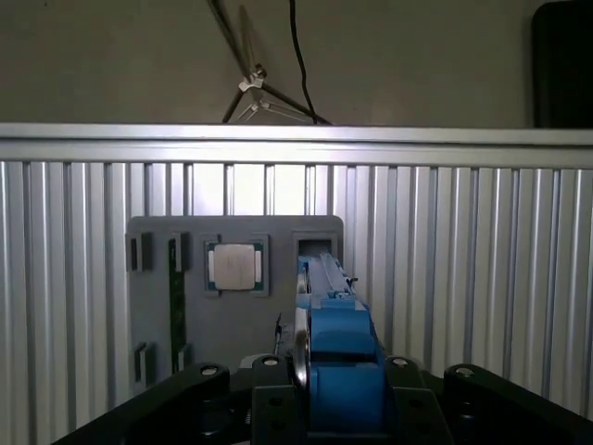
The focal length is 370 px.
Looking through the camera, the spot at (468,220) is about 35.7cm away.
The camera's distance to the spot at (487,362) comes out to 35.9cm.
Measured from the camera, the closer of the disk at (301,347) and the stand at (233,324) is the disk.
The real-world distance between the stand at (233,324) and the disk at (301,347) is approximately 24.3cm.
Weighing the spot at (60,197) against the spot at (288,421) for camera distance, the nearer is the spot at (288,421).
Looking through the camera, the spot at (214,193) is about 35.4cm away.
